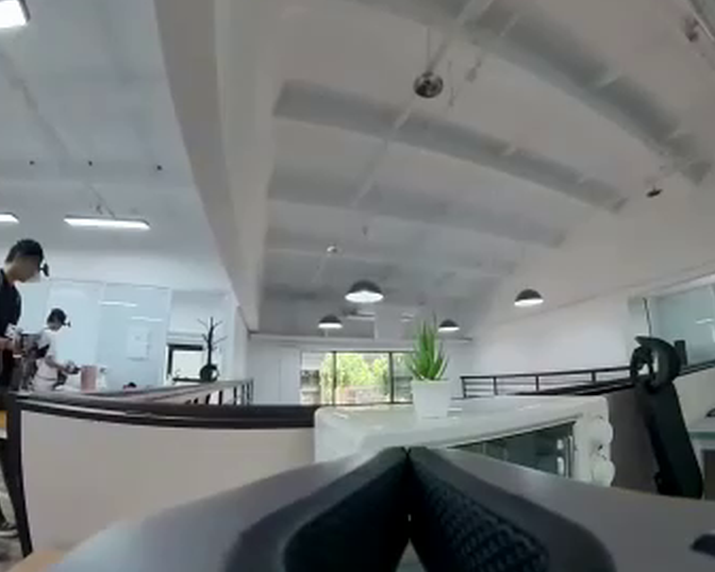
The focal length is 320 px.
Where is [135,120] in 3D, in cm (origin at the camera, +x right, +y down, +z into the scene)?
(-236.7, -172.5, 289.5)

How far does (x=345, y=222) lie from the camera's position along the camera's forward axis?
4.846m

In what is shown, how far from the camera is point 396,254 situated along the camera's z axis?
18.863 feet

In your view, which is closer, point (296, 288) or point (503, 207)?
point (503, 207)

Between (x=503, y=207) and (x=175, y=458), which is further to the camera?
(x=503, y=207)

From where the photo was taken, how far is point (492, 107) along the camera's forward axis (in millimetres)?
2889

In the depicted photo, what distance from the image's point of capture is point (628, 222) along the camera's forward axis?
4.111 meters

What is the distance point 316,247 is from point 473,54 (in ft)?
12.448

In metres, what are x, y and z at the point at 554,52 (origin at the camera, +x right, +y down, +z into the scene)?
(1.616, -2.047, 2.092)

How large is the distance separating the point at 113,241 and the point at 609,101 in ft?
21.751

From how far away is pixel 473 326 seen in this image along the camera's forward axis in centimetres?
615.3

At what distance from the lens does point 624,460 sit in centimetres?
69.1

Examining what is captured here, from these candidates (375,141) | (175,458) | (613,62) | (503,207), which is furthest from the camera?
(503,207)

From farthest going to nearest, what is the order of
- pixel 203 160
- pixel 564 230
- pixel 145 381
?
pixel 564 230 > pixel 145 381 > pixel 203 160

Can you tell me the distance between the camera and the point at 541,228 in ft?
16.298

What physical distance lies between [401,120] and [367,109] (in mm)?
368

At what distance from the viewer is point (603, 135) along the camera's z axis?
2.914m

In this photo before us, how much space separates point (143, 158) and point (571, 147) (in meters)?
5.183

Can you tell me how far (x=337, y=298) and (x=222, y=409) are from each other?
5661mm

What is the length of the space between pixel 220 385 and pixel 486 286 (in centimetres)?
535.6

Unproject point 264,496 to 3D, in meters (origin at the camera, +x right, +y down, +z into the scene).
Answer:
(-0.025, 0.053, 0.072)

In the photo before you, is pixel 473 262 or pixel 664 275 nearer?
pixel 664 275

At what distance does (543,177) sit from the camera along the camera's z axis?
12.350 ft
